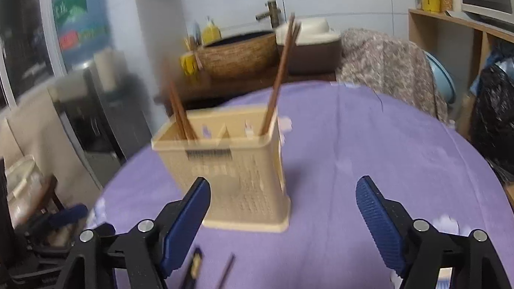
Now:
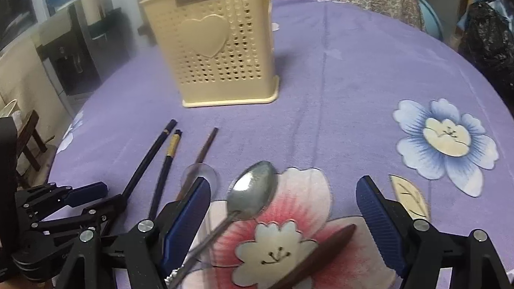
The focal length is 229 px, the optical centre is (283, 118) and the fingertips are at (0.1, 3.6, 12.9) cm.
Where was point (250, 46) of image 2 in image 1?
[260, 190]
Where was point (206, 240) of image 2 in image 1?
out of view
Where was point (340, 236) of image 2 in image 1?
out of view
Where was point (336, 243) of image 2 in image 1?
out of view
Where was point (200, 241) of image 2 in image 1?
out of view
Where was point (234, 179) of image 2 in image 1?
out of view
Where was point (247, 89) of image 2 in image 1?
[261, 220]
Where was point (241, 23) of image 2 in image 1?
[251, 175]
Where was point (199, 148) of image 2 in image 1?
[220, 274]
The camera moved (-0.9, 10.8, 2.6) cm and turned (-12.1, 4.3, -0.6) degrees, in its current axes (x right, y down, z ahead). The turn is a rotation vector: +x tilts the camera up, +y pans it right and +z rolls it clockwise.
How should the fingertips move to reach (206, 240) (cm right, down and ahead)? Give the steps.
Same point in image 1: out of view, so can't triangulate
Depth by eye ≈ 15.8 cm
Right of the camera ≈ -6.2 cm
Down from the camera ≈ 9.8 cm
Offset = (right, down, depth) - fingertips = (-6.2, 9.8, 15.8) - (0.1, 3.6, 12.9) = (-6.3, 6.2, 2.9) cm
Between the fingers? no
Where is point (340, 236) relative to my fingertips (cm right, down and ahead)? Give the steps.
Same point in image 1: out of view, so can't triangulate
Depth by eye ≈ 14.5 cm
Right of the camera ≈ 4.1 cm
Down from the camera ≈ 8.4 cm
Offset = (right, down, depth) - fingertips = (4.1, 8.4, 14.5) - (0.1, 3.6, 12.9) = (4.0, 4.8, 1.6) cm
Between the fingers? no
